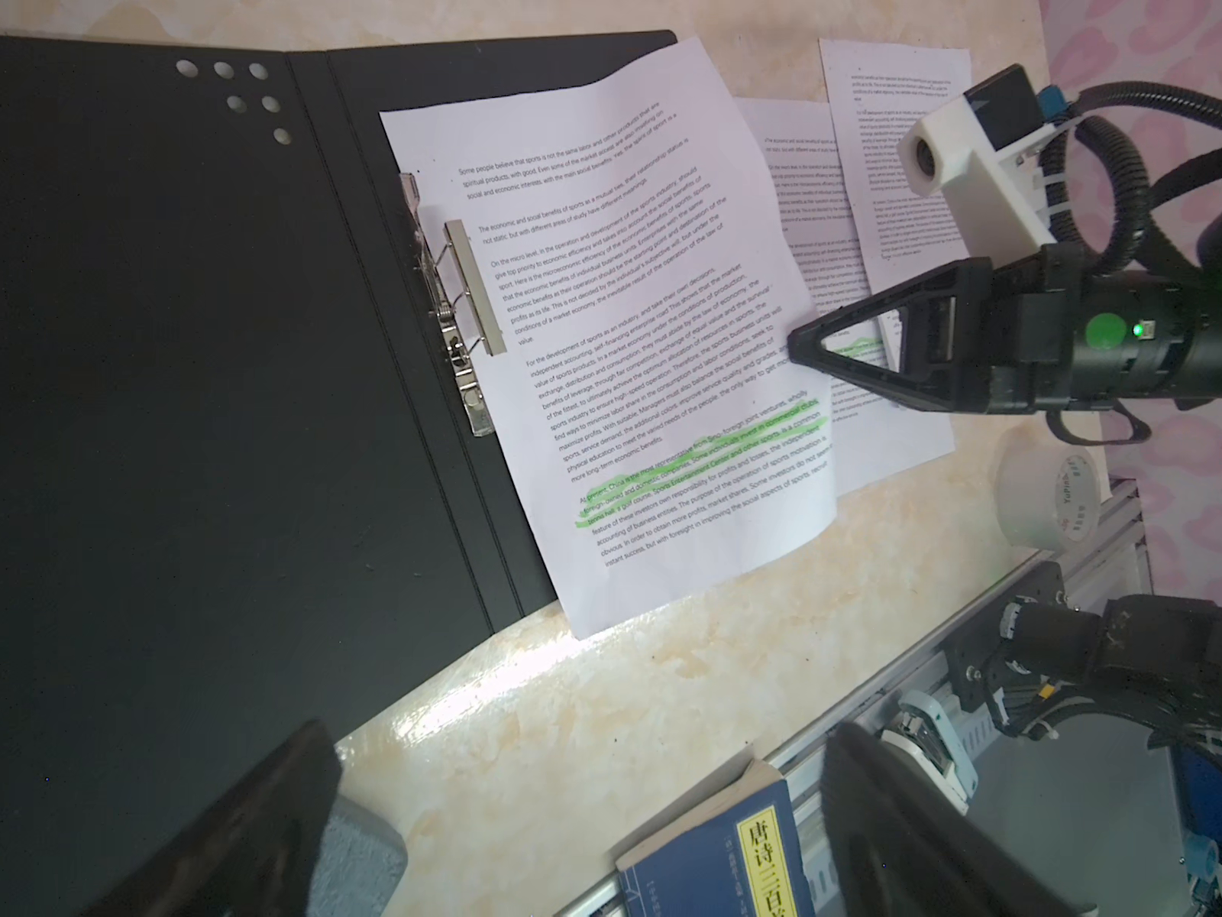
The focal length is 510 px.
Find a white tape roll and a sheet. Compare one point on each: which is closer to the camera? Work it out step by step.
White tape roll: at (1046, 491), depth ~ 48.9 cm
Sheet: at (659, 418), depth ~ 32.7 cm
Compare the depths: 32.7 < 48.9
Closer to the camera: sheet
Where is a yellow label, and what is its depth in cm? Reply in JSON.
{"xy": [761, 842], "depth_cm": 35.3}
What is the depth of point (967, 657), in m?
0.480
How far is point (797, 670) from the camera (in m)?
0.402
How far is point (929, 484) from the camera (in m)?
0.475
